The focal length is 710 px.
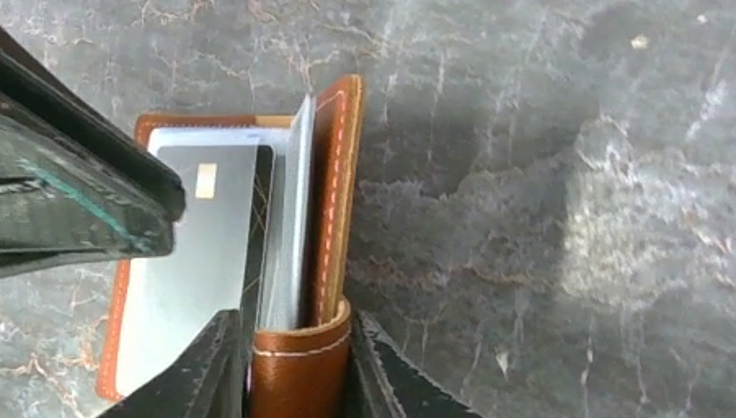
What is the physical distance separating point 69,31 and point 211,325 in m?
0.22

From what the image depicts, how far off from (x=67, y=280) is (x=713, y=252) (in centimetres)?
24.3

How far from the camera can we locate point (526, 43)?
0.17 metres

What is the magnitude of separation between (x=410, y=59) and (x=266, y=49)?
0.06m

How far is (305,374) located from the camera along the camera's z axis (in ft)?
0.39

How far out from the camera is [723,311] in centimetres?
14.1

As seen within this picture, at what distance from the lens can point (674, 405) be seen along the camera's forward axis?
144 mm

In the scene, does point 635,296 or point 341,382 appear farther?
point 635,296

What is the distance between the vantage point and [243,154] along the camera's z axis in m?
0.21

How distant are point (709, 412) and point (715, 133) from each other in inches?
2.13

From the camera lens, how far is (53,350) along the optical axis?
29.2 centimetres

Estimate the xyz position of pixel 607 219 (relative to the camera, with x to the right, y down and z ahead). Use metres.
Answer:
(0.051, 0.002, 0.155)

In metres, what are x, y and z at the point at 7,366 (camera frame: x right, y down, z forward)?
(-0.171, 0.075, 0.316)

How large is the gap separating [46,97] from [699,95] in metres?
0.15

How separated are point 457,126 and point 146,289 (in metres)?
0.10

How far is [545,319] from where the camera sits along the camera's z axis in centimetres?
16.1

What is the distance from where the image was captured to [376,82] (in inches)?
7.71

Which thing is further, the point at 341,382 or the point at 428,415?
the point at 341,382

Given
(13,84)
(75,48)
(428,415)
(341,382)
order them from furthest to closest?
(75,48) > (13,84) > (341,382) > (428,415)

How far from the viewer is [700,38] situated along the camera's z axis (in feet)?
0.48

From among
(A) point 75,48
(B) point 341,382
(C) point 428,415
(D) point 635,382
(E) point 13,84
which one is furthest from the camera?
(A) point 75,48

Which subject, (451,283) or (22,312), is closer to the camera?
(451,283)

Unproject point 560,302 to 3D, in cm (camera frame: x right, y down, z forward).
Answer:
(4.2, 2.1, 16.0)
